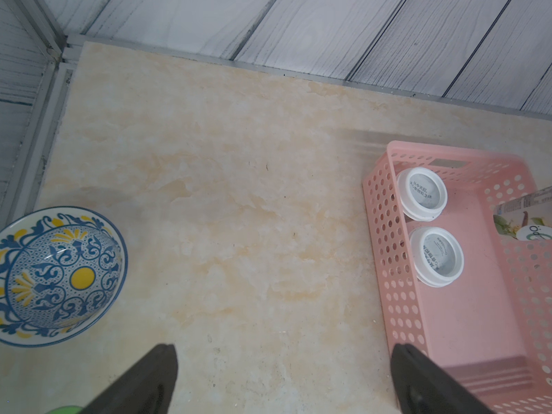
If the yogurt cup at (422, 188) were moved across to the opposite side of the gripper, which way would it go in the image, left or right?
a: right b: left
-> b
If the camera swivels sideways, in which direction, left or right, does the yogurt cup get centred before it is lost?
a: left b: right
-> b
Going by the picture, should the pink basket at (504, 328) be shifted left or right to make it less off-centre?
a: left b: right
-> a
